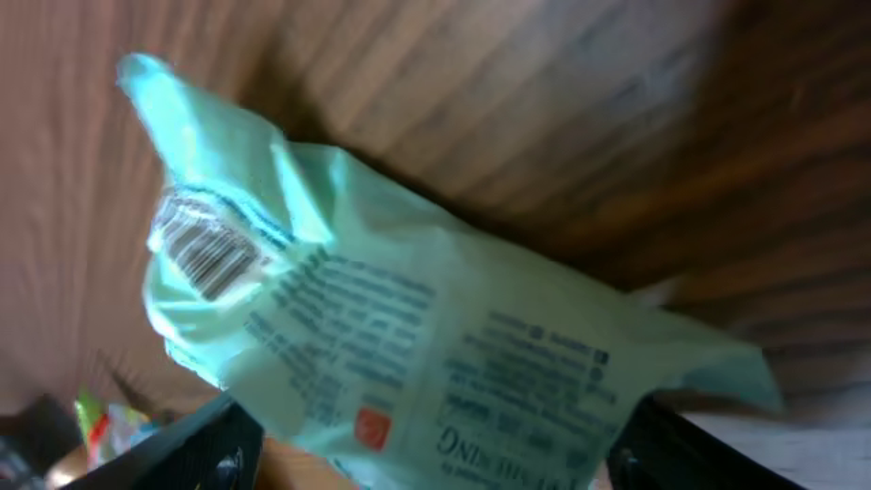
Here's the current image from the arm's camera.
Query: If an object at the centre and the barcode were listed from left to right, would the barcode be listed before or after the centre object?
Result: Before.
Query: If this photo were turned upside down, would the barcode show up to the left or right of the mint-green packet at [418, 351]?
Result: Right.
Query: If y increases upward from the bottom of the image, is the y of the mint-green packet at [418, 351] minus the y of the barcode positive or negative?
Result: Negative.
Query: In a coordinate system for this image where y increases upward, would the barcode get a lower y value than the mint-green packet at [418, 351]?
Result: No.
